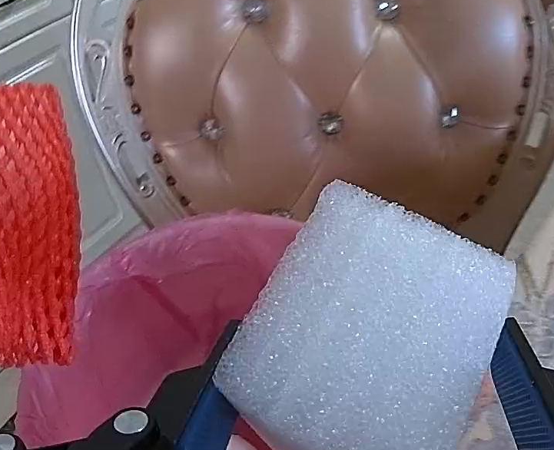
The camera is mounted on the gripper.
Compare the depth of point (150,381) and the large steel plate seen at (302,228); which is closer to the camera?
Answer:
I can't find the large steel plate in this picture.
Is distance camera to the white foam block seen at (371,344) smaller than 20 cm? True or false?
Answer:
true
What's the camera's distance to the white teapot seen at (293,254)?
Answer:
This image doesn't seem to have a white teapot in it.
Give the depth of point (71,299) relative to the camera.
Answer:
around 18.4 cm
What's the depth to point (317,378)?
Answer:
around 9.0 cm
